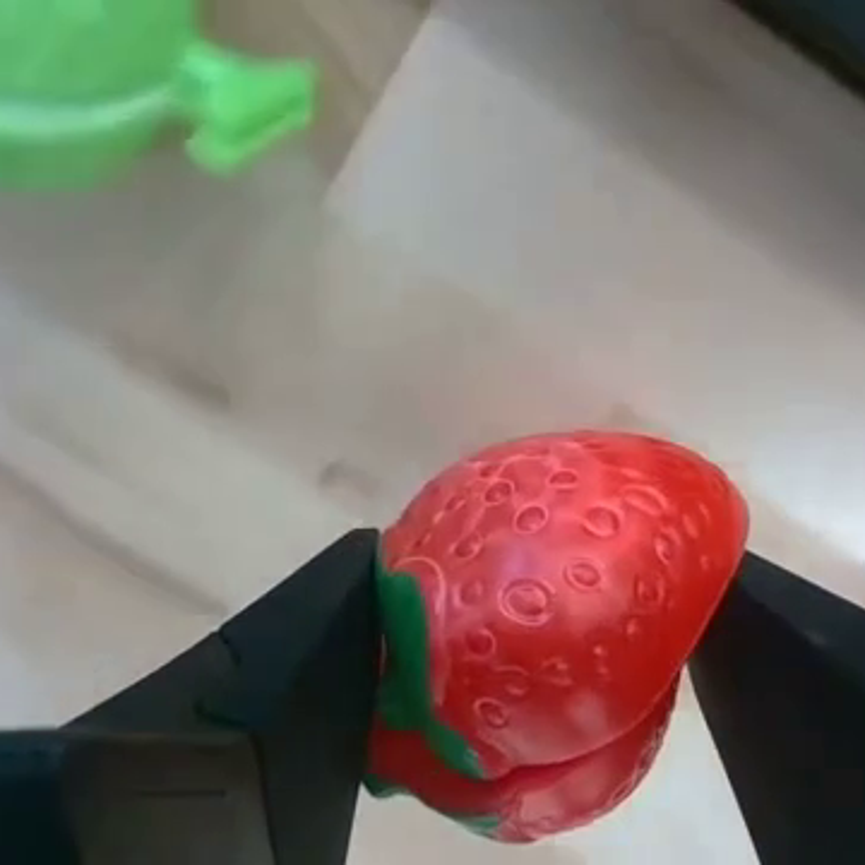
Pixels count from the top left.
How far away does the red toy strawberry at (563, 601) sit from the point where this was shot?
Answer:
0.080 metres.
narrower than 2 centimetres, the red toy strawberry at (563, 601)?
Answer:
No.
